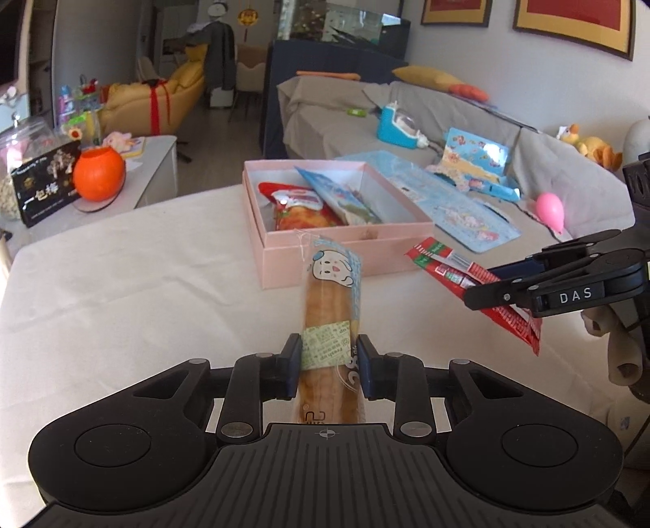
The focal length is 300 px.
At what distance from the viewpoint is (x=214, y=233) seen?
14.71 inches

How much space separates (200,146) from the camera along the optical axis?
2.230 m

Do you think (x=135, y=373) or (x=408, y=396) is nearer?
(x=408, y=396)

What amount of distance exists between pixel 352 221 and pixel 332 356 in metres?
0.232

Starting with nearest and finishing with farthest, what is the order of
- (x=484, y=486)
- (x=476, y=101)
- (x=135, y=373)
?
1. (x=484, y=486)
2. (x=135, y=373)
3. (x=476, y=101)

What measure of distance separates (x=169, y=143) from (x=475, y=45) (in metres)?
1.718

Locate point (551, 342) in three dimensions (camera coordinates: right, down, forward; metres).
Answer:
(0.283, 0.094, 0.297)

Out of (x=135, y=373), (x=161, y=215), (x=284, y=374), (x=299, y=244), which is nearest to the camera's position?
(x=284, y=374)

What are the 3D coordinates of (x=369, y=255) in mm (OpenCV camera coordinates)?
(46, -14, 325)

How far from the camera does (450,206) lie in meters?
0.748

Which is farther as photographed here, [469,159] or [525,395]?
[469,159]

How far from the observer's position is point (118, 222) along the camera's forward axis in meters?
0.362

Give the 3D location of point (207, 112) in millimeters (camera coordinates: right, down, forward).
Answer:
(-1549, -2039, 3379)

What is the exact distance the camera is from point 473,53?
1.291 m

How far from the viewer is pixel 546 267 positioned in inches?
8.47

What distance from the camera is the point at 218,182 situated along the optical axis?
172.0cm

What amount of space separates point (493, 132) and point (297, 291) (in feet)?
4.001

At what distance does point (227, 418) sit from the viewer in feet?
0.212

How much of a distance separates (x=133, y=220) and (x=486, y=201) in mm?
913

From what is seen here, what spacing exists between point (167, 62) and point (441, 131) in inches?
217.69

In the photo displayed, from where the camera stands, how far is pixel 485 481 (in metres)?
0.040

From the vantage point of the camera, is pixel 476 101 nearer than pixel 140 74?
Yes

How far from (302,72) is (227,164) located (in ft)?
2.697
